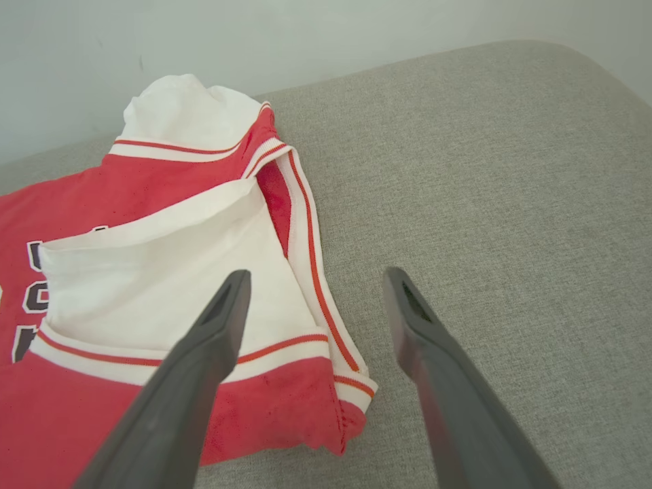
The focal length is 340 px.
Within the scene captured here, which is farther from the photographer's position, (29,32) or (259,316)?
(29,32)

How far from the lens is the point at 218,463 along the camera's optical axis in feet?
0.48

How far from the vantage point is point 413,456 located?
0.14 meters

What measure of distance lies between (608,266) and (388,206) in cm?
12.7

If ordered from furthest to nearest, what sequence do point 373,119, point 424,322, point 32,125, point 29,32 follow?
point 32,125, point 29,32, point 373,119, point 424,322

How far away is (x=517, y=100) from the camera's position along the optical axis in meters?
0.27

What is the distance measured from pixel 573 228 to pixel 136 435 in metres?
0.23

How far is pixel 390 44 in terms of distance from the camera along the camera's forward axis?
18.05 inches

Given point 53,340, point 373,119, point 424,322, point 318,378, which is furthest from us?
point 373,119

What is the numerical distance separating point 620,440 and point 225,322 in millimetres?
176

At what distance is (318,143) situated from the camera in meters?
0.26

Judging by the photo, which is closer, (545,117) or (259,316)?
(259,316)

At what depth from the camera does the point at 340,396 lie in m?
0.14

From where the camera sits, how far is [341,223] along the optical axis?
212 millimetres

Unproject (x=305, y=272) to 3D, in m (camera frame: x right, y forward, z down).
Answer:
(-0.012, 0.194, 0.016)

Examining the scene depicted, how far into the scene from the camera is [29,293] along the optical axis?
211 millimetres

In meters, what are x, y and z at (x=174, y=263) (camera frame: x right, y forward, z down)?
(-0.088, 0.194, 0.011)

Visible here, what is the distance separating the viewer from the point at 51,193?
0.26m

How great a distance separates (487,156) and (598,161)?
7.3 centimetres

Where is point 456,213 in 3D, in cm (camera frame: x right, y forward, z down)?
(8.1, 20.6, -1.9)

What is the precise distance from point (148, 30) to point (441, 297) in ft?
1.53

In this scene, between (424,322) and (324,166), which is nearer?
(424,322)
